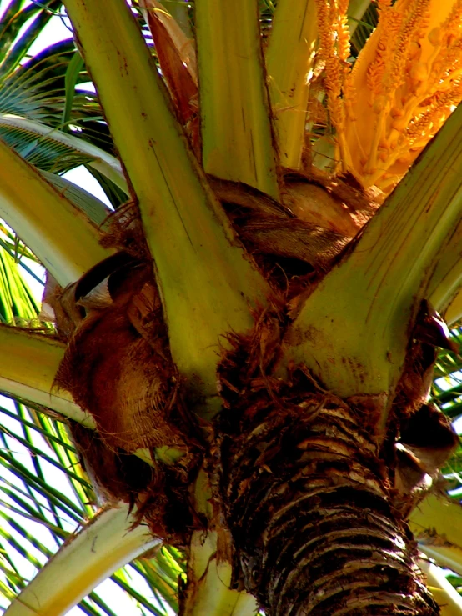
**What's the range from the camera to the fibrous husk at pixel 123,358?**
roughly 194.7cm

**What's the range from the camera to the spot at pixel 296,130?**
roughly 230.7cm

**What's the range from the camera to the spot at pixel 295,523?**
roughly 166.3cm

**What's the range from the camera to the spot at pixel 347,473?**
roughly 170.3cm

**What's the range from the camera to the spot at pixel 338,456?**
roughly 172.9cm

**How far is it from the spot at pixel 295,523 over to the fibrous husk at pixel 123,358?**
roughly 45.4cm

